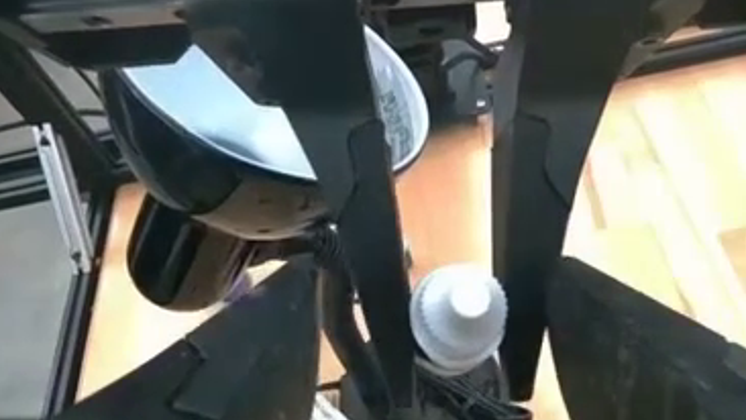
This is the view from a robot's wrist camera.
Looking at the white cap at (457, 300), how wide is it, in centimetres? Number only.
1.7
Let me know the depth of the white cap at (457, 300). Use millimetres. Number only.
114
